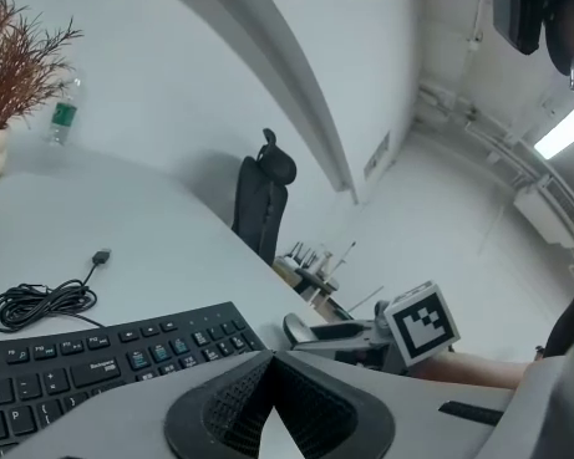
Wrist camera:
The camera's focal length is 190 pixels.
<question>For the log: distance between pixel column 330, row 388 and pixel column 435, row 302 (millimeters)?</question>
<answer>The Euclidean distance from pixel column 330, row 388 to pixel column 435, row 302 measures 162 mm.</answer>
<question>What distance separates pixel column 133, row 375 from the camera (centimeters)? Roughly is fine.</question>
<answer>Pixel column 133, row 375 appears at a camera distance of 8 cm.</answer>
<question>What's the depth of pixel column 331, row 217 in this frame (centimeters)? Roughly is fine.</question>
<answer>Relative to the camera, pixel column 331, row 217 sits at a depth of 256 cm.</answer>
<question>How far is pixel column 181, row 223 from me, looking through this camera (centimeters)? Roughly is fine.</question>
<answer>The depth of pixel column 181, row 223 is 39 cm.</answer>
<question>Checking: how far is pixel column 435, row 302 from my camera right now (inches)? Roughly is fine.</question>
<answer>The estimated depth of pixel column 435, row 302 from the camera is 6 in.</answer>
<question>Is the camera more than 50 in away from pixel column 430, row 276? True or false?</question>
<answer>true</answer>
